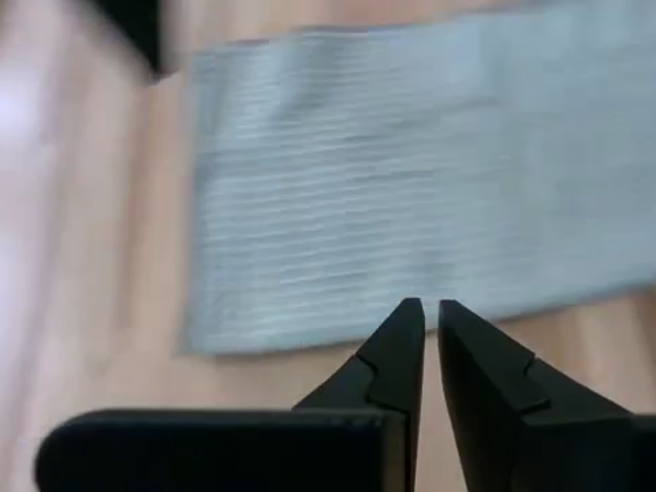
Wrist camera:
Prompt: Tell me the end-effector-frame translation to the towel at (472, 178).
Response: 3.2 centimetres to the right, 1.0 centimetres up and 14.4 centimetres forward

